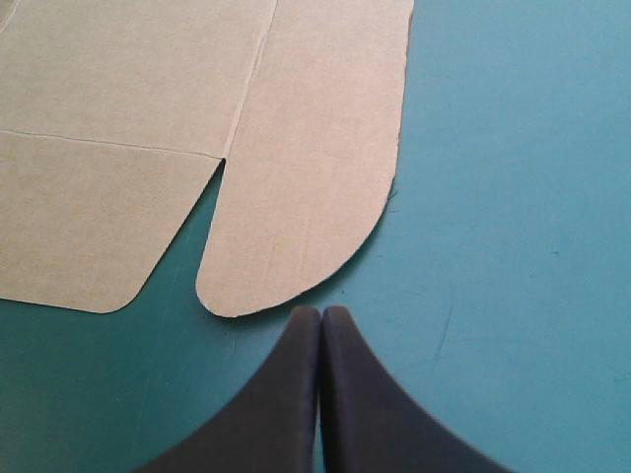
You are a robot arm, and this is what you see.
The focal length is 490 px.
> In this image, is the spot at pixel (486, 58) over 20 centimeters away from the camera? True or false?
true
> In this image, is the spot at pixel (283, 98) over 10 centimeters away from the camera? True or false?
true
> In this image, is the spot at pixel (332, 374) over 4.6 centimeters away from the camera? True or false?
true
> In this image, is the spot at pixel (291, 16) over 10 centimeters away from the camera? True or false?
true
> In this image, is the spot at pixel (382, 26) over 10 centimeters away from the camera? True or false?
true
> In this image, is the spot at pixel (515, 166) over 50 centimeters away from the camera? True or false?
false
